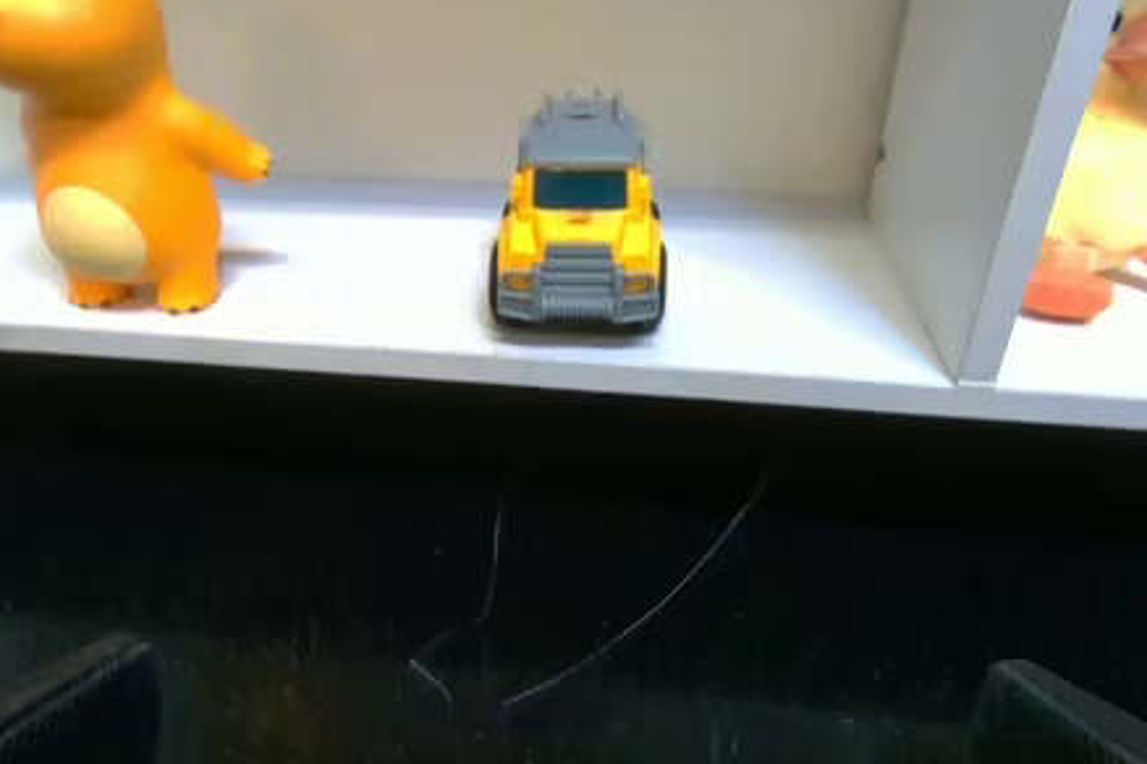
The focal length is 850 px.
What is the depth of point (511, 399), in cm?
44.5
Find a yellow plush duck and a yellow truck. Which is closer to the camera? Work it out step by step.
Yellow plush duck: pixel (1119, 194), depth ≈ 31.8 cm
Yellow truck: pixel (577, 273), depth ≈ 27.9 cm
Comparison: 27.9 < 31.8
Answer: yellow truck
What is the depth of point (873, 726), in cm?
27.3
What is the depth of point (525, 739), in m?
0.27
